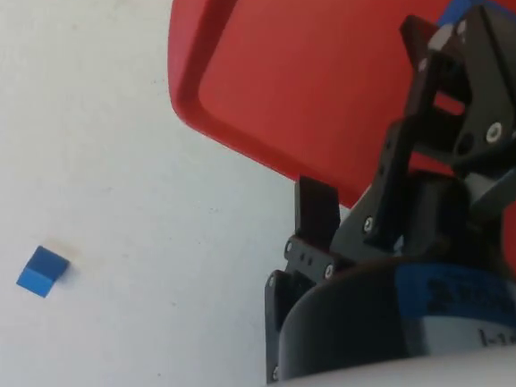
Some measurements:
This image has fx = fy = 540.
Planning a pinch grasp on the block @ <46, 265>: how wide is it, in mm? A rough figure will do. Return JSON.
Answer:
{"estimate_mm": 29}
